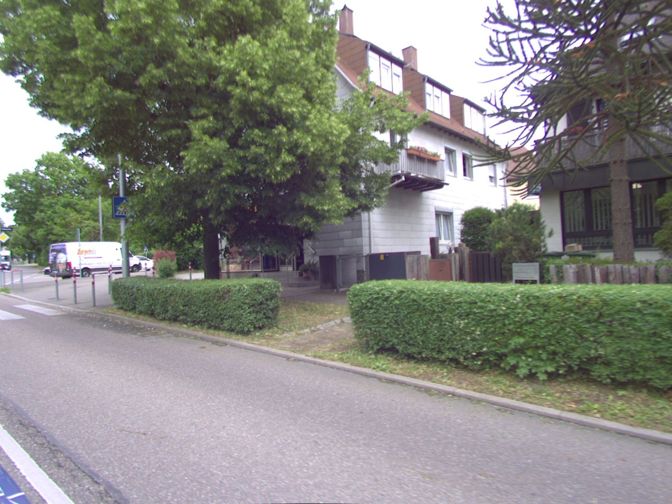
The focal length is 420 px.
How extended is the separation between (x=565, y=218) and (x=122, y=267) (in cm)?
2950

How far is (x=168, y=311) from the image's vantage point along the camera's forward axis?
899 cm

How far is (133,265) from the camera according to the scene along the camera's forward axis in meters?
32.2

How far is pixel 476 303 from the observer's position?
479 cm

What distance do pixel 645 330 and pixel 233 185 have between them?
261 inches

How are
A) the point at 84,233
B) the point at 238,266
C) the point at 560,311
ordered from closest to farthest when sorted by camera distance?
the point at 560,311, the point at 238,266, the point at 84,233

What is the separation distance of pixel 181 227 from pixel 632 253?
33.2 ft

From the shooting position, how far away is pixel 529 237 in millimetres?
10240

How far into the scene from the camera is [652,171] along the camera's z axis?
11238mm

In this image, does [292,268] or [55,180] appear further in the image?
[55,180]

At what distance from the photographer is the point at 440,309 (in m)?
5.02

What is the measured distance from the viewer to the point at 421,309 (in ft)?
17.0

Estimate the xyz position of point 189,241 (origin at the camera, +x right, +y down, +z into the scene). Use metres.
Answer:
(-3.62, -0.24, 10.15)

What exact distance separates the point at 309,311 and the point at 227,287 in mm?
2414

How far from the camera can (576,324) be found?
422 cm

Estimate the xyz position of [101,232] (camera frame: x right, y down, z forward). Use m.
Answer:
(-27.74, -2.29, 48.06)

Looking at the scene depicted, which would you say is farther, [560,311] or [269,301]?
[269,301]

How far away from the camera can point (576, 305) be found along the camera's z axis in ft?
13.8

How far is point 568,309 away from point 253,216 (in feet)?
24.5

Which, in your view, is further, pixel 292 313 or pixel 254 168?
pixel 292 313

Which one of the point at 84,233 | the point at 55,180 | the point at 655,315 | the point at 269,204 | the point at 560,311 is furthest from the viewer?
the point at 55,180

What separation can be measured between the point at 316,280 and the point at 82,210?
45519mm

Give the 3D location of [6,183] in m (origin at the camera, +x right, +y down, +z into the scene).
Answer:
(-41.31, -8.29, 50.33)
